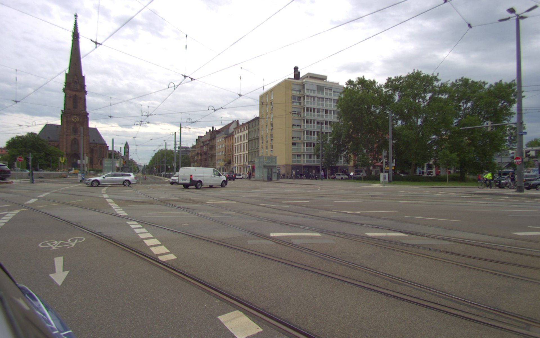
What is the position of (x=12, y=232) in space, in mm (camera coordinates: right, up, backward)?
(-6145, -1513, -6813)

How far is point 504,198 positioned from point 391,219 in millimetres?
13550

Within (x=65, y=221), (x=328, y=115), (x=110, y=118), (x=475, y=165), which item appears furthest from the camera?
(x=328, y=115)

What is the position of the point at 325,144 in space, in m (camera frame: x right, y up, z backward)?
(12.63, 4.79, -59.11)

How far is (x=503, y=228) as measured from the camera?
23.5ft

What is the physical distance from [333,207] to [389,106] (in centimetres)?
4614

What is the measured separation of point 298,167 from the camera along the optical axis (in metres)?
66.6

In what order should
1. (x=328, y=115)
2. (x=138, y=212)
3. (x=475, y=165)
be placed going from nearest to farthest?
(x=138, y=212) < (x=475, y=165) < (x=328, y=115)

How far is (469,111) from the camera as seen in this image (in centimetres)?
4942

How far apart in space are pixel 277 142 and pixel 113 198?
2139 inches

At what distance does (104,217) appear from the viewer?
8.99 meters

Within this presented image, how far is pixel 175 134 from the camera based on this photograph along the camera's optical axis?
180 feet

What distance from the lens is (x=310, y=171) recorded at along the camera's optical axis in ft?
225

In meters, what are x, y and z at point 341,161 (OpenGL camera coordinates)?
(18.85, 1.55, -69.98)

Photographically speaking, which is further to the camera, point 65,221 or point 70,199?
point 70,199

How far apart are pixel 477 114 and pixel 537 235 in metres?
53.4

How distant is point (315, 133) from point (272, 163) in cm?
2182

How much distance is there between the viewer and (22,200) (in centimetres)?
1461

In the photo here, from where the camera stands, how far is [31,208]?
11342 mm

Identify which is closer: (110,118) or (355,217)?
(355,217)

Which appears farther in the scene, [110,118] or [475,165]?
[475,165]

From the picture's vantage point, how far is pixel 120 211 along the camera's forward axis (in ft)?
33.8

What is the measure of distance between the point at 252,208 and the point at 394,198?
9.32 metres
